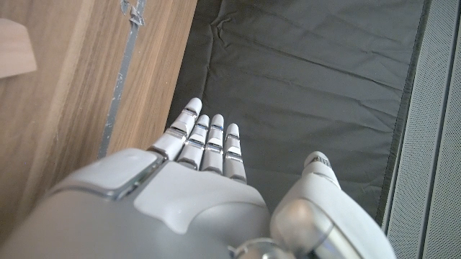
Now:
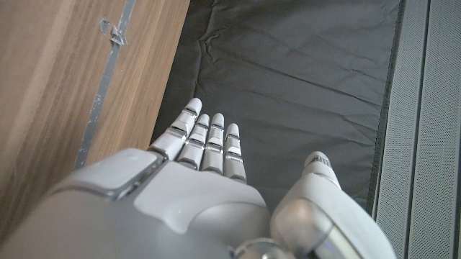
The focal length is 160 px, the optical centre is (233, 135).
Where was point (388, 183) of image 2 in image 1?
[407, 172]
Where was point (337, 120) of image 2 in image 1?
[353, 105]
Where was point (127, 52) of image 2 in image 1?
[144, 34]
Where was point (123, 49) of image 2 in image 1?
[141, 30]
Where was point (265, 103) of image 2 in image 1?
[277, 88]
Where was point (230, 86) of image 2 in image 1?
[241, 71]
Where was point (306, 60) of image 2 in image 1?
[321, 42]
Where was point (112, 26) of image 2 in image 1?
[131, 6]
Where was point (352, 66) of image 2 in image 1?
[372, 48]
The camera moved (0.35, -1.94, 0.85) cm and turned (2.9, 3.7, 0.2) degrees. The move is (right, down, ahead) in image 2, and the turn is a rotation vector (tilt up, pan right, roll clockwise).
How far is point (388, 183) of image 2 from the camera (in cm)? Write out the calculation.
In image 1: (407, 172)
Lens distortion: small
With the camera's turn undone = (407, 172) rotated by (-2.9, -3.7, -0.2) degrees = (388, 177)
Parallax in y = 177 − 183 = -6 px, too small to triangulate
Depth by eye ≈ 108.8 cm
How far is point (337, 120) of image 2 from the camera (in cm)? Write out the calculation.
In image 1: (353, 105)
Lens distortion: small
With the camera's turn undone = (353, 105) rotated by (-2.9, -3.7, -0.2) degrees = (337, 114)
Parallax in y = 114 − 120 = -6 px, too small to triangulate
Depth by eye ≈ 62.5 cm
